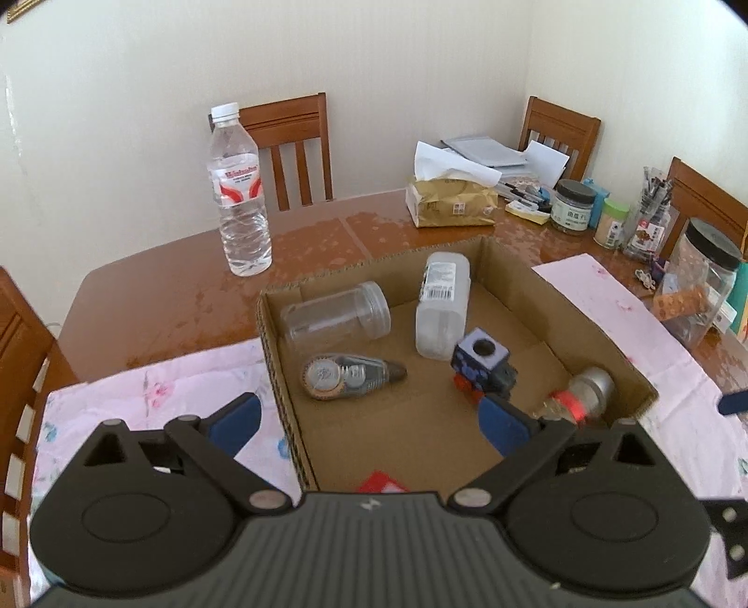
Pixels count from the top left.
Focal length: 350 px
1. Planning a pinch grasp on the white container located at [445, 288]: how wide is it? Answer in a sentence.
A grasp on the white container located at [445, 288] requires a jaw opening of about 1.5 inches.
2. Tell me how long the white container located at [445, 288] is, end to end. Answer in a sentence.
The maximum extent of the white container located at [445, 288] is roughly 3.9 inches.
3. i need the depth for the white container located at [445, 288]
Answer in a sentence.
From the lens, the white container located at [445, 288] is about 11.1 inches away.
